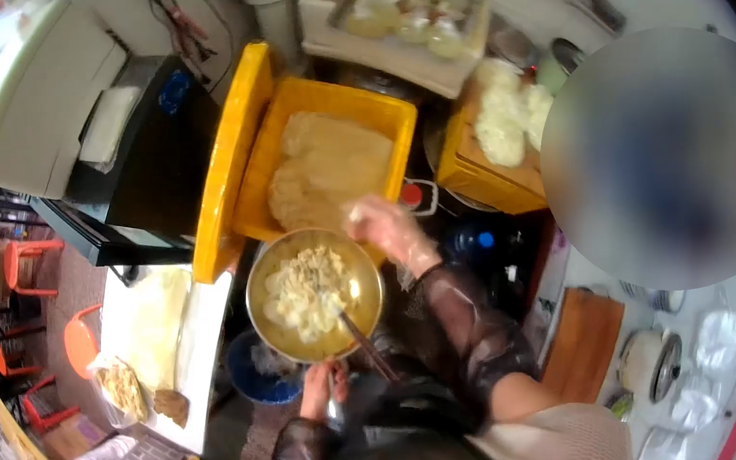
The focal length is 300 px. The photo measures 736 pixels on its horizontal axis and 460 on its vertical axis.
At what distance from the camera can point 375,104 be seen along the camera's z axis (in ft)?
2.354

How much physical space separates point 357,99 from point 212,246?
0.518m

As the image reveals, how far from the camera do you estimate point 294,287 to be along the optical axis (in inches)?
20.86

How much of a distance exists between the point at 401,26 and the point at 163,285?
0.906m

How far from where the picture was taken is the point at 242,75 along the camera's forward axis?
41.8 cm

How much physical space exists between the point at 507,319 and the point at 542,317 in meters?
0.341

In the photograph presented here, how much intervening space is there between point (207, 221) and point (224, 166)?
0.310 feet

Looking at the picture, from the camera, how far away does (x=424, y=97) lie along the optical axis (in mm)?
930

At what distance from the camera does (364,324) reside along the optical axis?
0.541 m

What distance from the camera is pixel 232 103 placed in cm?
42.1

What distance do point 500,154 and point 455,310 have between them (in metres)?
0.412

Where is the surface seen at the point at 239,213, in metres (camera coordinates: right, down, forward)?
(-0.312, -0.045, 0.672)

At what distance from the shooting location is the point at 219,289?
770mm

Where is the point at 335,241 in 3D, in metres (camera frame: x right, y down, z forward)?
(-0.064, 0.022, 0.573)

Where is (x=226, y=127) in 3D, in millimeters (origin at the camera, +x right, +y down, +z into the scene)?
(-230, -173, 424)

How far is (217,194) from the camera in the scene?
1.410 feet

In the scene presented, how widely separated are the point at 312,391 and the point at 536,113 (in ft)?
2.712

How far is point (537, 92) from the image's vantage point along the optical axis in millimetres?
642
